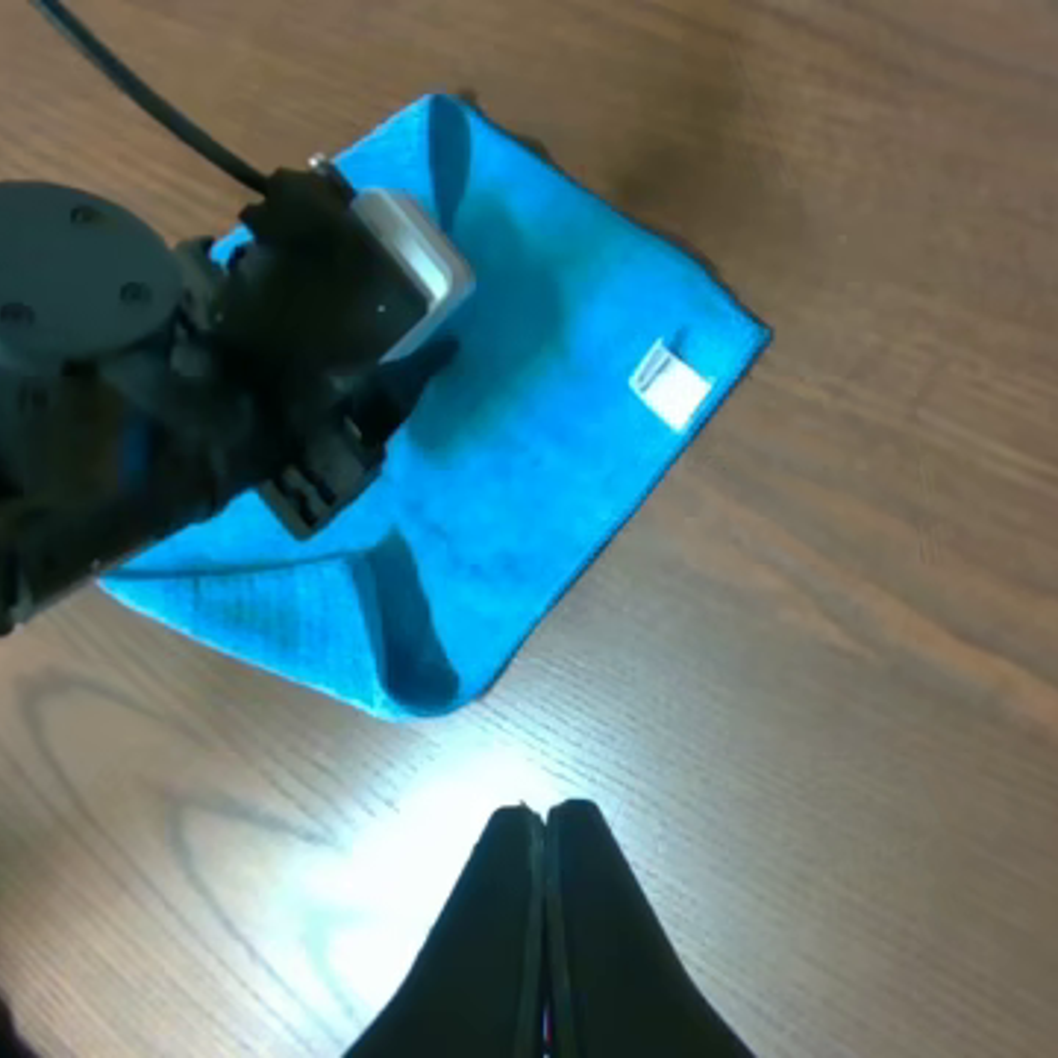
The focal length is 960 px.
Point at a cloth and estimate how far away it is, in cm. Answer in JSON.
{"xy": [386, 612], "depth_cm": 41.3}
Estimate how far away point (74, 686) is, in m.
0.498
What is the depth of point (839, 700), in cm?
34.7
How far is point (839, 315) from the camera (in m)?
0.352
